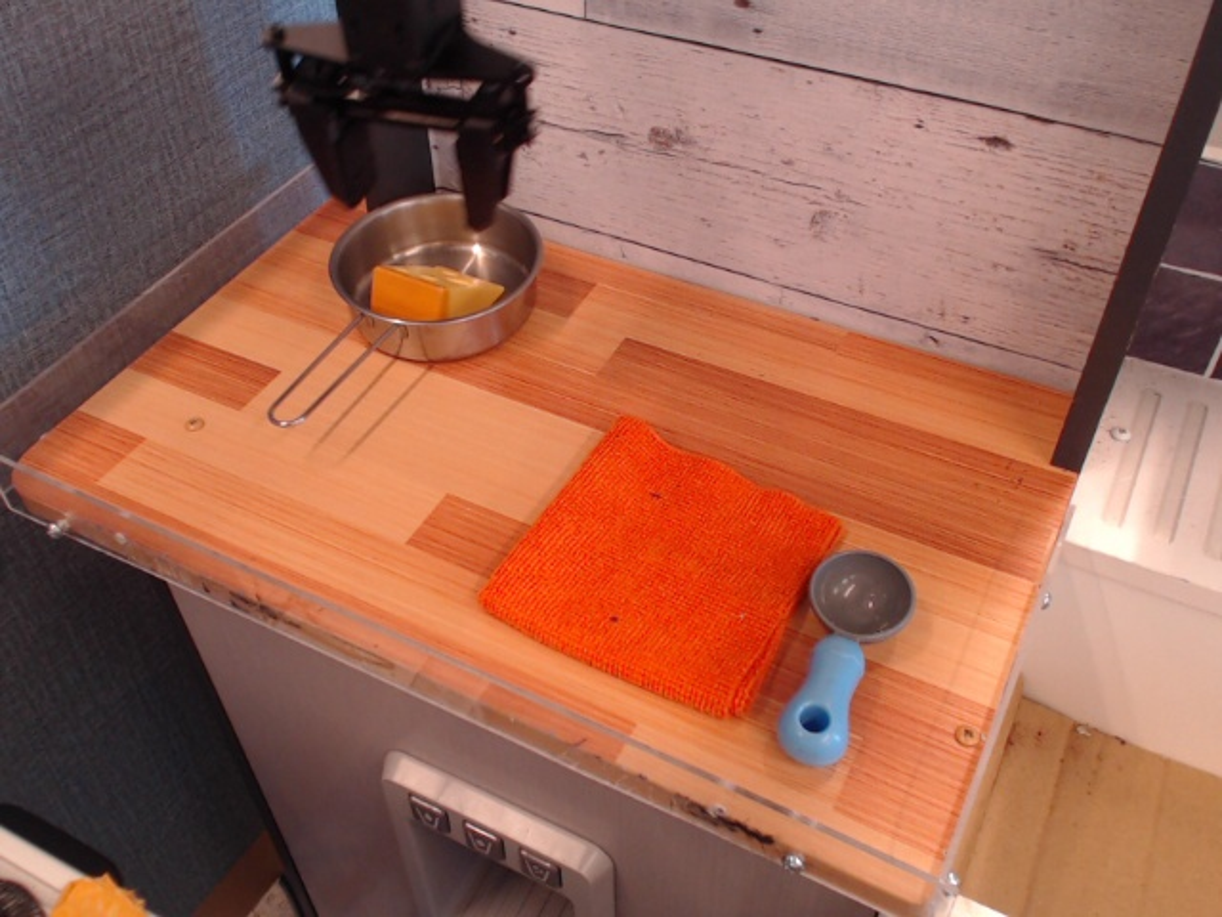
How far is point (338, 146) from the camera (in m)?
0.447
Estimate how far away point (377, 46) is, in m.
0.403
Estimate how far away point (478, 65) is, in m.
0.411
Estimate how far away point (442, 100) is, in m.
0.429
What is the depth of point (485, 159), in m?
0.423
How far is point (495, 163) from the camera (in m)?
0.425
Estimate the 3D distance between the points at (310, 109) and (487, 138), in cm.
6.9
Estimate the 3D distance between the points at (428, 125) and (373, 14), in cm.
4.8
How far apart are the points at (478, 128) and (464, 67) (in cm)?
2.1
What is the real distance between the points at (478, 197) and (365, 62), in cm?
6.2
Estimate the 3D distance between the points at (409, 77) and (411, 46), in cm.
1.2
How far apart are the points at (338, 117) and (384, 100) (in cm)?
2.4
